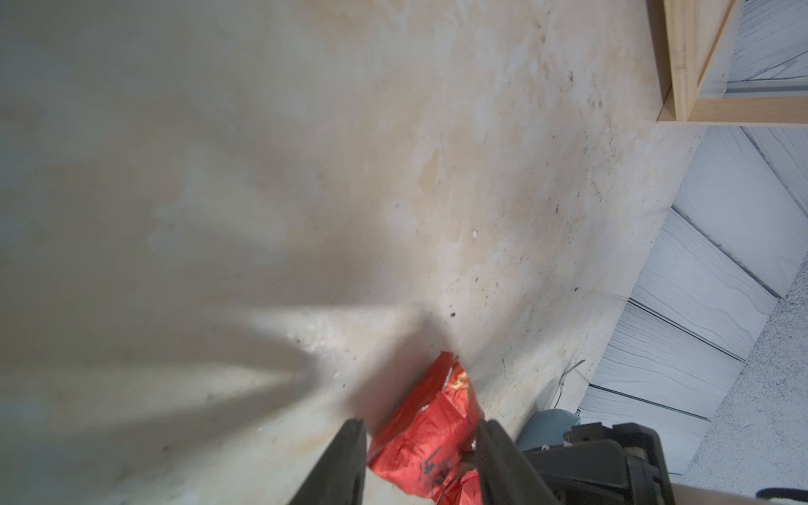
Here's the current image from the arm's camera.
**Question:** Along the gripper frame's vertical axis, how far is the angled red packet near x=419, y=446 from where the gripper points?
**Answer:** 27 millimeters down.

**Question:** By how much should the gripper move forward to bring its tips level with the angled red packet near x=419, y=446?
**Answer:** Approx. 11 millimeters.

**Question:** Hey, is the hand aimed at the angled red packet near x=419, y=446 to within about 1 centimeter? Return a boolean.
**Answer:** false

